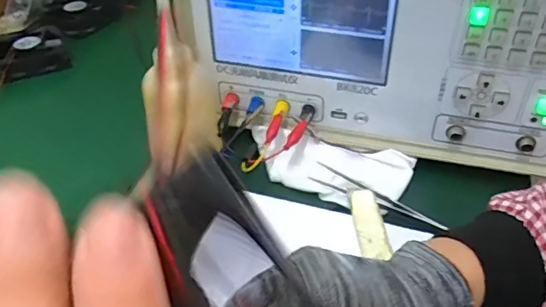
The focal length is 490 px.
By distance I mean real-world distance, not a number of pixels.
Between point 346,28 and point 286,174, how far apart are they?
137mm

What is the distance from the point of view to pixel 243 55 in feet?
1.44

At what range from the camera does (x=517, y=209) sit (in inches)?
12.77

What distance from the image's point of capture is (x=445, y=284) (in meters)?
0.28

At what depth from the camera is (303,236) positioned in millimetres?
410

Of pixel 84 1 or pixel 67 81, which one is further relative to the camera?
pixel 84 1

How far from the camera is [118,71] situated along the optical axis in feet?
2.24

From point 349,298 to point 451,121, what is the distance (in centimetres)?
22.4

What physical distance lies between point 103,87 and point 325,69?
0.37 m

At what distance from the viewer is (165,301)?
0.10m

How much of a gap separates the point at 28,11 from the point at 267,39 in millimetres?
440

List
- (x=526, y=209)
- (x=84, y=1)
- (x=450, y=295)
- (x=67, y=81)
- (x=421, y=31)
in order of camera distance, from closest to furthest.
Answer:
(x=450, y=295) → (x=526, y=209) → (x=421, y=31) → (x=67, y=81) → (x=84, y=1)

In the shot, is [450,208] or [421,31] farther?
[450,208]

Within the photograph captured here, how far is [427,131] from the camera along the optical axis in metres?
0.43

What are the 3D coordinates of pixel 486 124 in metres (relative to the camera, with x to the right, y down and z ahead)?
(0.183, -0.025, 0.407)

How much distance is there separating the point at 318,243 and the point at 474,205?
0.470ft

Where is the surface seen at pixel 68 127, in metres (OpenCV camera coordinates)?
(-0.263, -0.034, 0.651)

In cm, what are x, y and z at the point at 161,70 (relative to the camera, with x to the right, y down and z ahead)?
(-9.1, -6.8, 40.5)

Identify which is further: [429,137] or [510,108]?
[429,137]

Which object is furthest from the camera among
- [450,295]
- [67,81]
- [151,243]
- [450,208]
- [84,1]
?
[84,1]

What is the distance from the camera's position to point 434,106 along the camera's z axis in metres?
0.41

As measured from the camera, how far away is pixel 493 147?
1.376ft

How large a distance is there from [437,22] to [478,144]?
12.2cm
